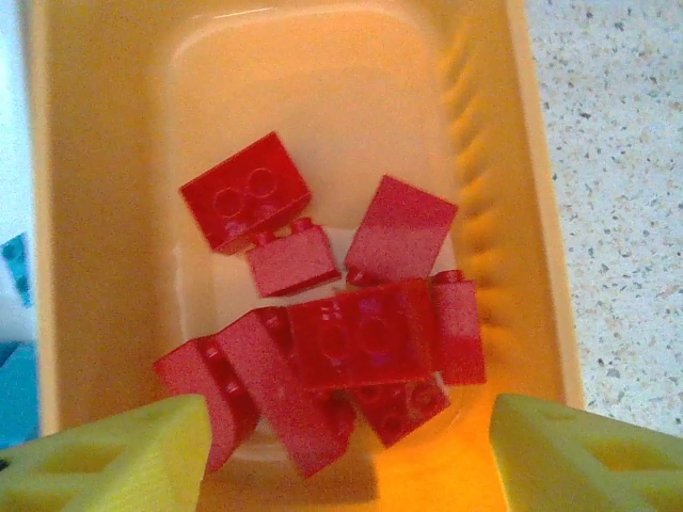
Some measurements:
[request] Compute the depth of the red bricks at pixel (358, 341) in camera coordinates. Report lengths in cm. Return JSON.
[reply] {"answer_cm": 14.4}
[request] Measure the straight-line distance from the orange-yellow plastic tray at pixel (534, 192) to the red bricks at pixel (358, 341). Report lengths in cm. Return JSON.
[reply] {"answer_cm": 7.4}
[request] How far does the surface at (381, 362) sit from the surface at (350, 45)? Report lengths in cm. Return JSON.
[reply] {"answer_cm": 15.1}
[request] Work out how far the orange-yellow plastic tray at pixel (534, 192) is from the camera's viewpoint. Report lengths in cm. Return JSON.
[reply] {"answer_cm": 12.7}
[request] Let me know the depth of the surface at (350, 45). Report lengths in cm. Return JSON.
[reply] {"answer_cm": 20.1}
